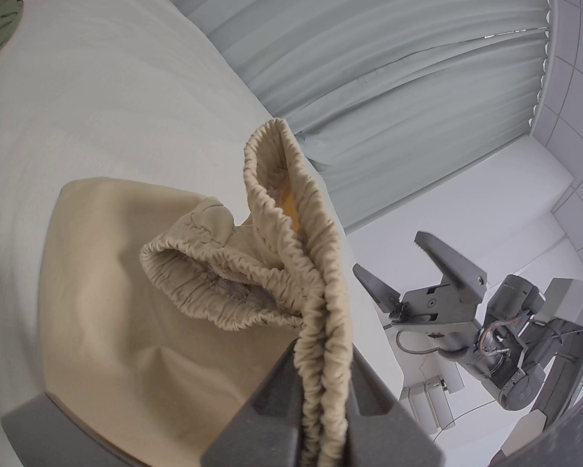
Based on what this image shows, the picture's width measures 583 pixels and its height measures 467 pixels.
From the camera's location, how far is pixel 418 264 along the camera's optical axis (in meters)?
1.77

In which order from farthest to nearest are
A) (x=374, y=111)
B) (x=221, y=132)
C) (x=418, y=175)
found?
1. (x=418, y=175)
2. (x=374, y=111)
3. (x=221, y=132)

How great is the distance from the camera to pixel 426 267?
174.7cm

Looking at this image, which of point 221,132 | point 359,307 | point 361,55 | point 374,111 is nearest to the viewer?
point 221,132

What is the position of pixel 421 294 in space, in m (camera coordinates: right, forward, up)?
(0.143, 0.188, -0.069)

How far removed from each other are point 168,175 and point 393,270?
81.58 inches

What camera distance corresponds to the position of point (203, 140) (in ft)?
1.09

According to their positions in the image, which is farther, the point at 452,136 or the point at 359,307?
the point at 452,136

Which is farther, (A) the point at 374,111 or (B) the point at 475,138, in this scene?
(B) the point at 475,138

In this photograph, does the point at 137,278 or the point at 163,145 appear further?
the point at 163,145

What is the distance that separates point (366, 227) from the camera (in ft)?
6.73

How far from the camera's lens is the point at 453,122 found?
114.8 cm

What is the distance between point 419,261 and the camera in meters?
1.77

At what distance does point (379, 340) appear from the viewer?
69.0cm

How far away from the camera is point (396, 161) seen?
4.739 feet

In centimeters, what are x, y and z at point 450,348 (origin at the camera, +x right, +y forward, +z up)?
(15.9, 14.8, -11.9)

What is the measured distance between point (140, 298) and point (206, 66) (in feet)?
2.31

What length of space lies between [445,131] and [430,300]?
1766mm

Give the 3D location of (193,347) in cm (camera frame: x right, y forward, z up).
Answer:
(-8.6, 15.0, -9.7)

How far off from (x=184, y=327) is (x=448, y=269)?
217 millimetres

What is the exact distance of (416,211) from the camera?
181.9 cm

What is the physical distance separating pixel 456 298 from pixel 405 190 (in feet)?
6.35

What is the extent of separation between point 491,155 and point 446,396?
261.6 cm
